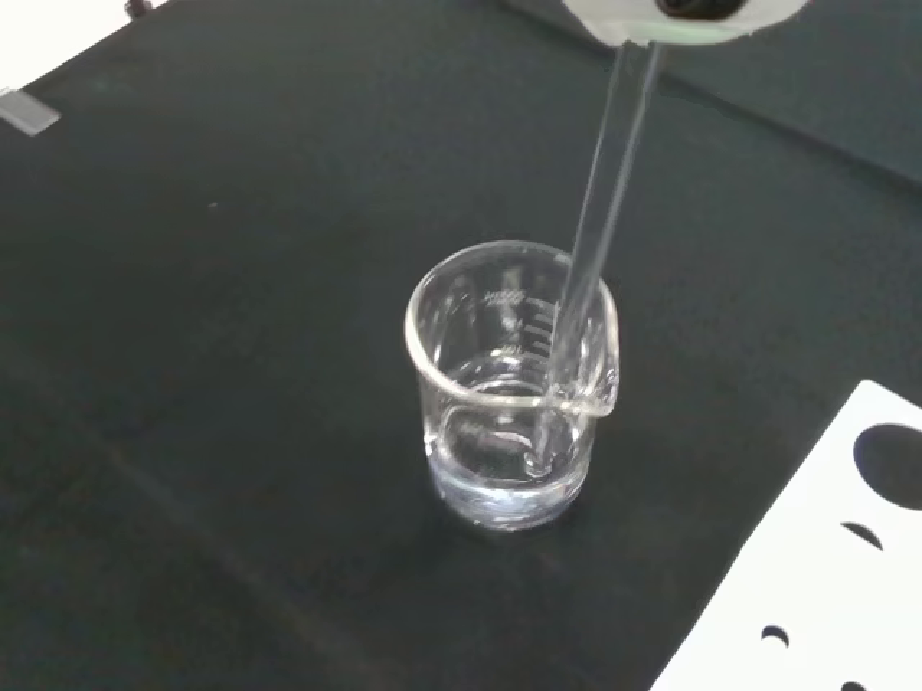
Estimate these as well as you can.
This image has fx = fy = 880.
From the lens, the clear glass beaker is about 291 mm away.
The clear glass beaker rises 96 mm from the work surface.
